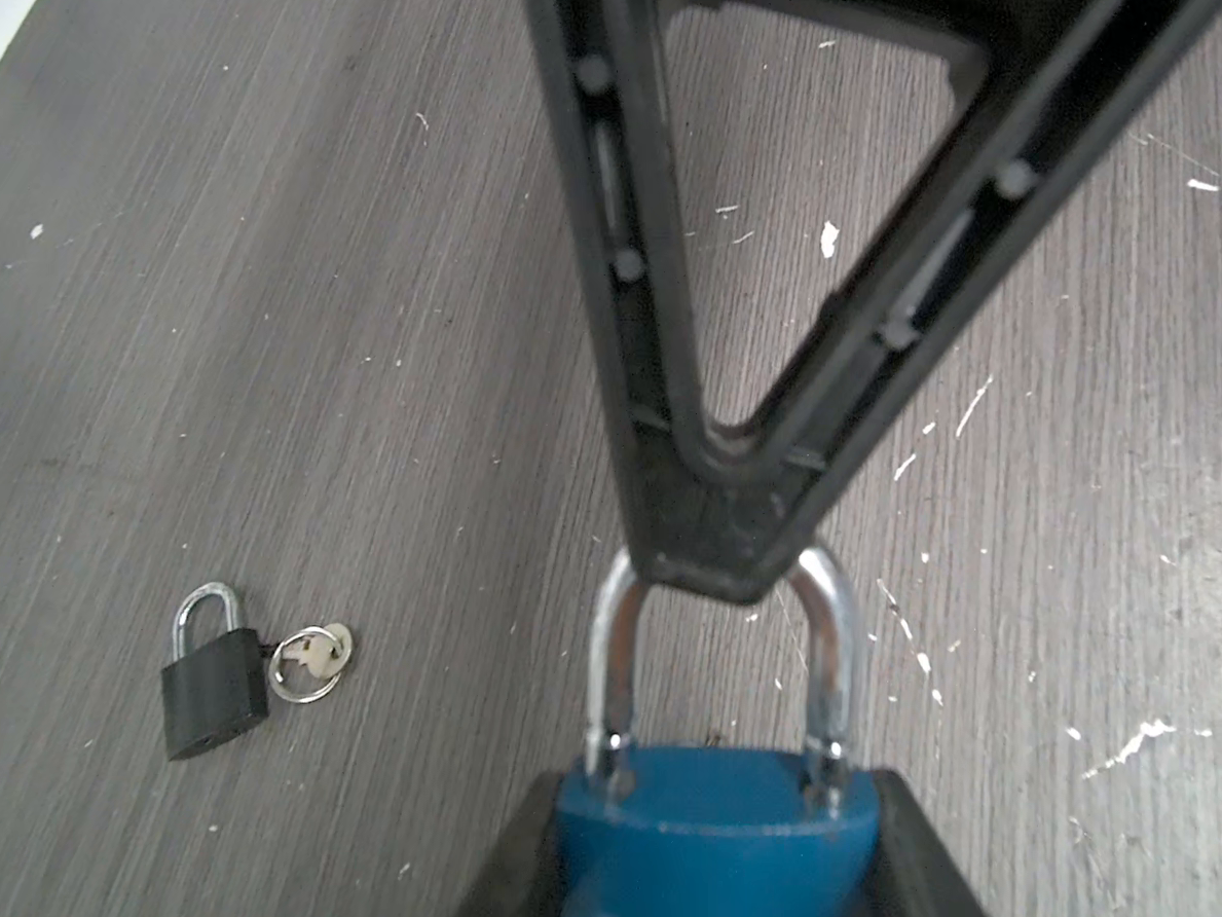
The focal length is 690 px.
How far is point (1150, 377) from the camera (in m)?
0.201
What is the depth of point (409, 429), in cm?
25.3
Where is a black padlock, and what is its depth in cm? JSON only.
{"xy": [209, 683], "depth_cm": 22.5}
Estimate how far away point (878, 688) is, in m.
0.190
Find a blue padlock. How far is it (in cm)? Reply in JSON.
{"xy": [716, 845], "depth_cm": 7.6}
